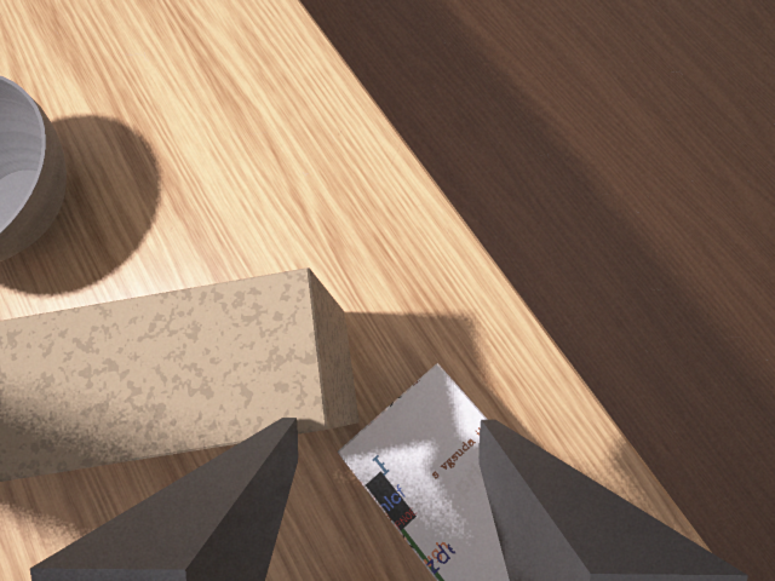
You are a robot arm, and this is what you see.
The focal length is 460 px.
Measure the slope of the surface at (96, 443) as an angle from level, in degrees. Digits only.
0
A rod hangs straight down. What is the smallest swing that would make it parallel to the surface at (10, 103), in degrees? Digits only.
25
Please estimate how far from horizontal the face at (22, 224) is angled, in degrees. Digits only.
79
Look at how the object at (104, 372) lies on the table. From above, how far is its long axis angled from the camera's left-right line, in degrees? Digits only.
9
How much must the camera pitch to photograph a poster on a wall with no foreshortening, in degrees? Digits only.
75
